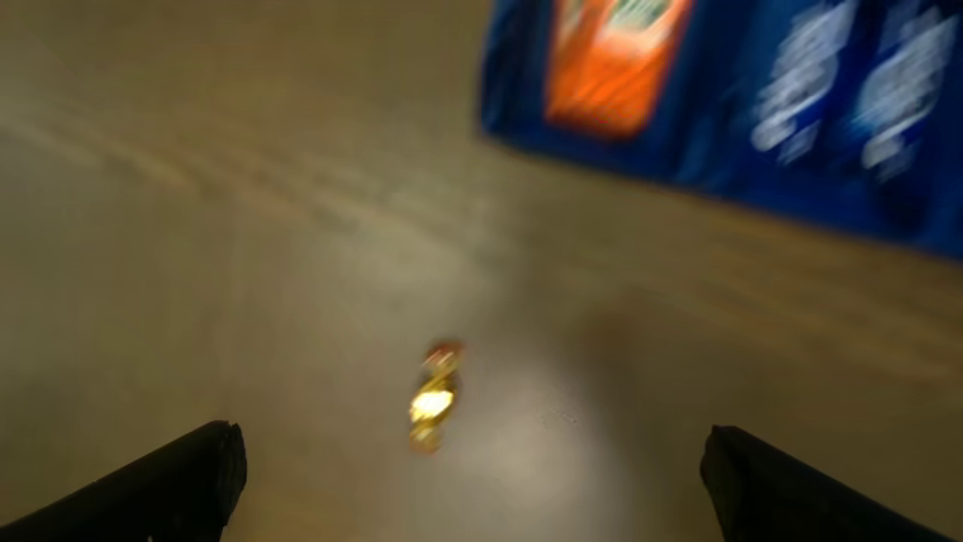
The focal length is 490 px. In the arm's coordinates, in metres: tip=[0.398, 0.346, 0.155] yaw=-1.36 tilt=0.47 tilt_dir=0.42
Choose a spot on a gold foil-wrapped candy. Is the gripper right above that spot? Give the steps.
Gold foil-wrapped candy: pixel (432, 404)
Going straight down, the gripper lands at: (514, 324)
Gap right in the image ~ -0.043 m
Gap up in the image ~ -0.044 m
Image right, in the arm's axes = (cos(yaw), sin(yaw)) = (cos(-1.36), sin(-1.36)) = (0.209, -0.978)
Image up, in the arm's axes = (-sin(yaw), cos(yaw)) = (0.978, 0.209)
Move = gap right * image right + gap up * image up = -0.043 * (0.209, -0.978) + (-0.044) * (0.978, 0.209) = (-0.052, 0.033) m
New position = tip + move = (0.398, 0.346) + (-0.052, 0.033) = (0.346, 0.379) m
Length of the move = sqrt((-0.052)**2 + 0.033**2) = 0.062 m
Lined up (within 0.02 m)? 0.062 >= 0.02, so no
